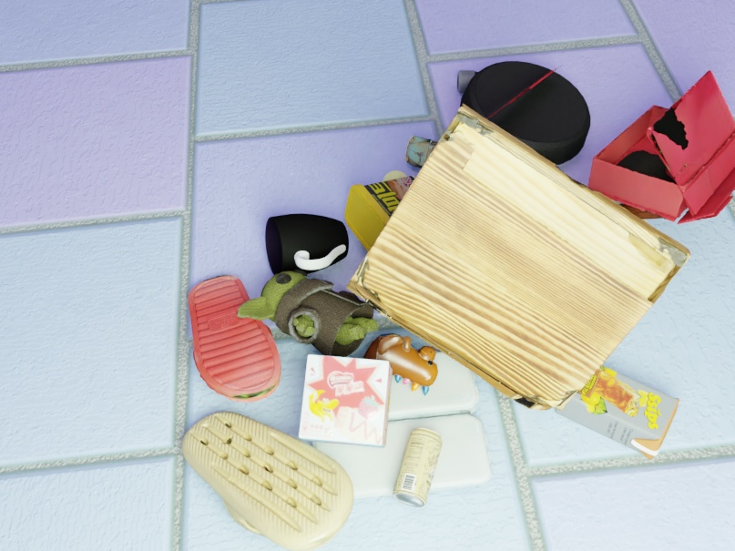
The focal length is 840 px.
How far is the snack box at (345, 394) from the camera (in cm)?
94.2
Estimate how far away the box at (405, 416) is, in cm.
99.8
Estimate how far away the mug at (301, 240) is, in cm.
113.2
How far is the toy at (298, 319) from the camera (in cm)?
104.2
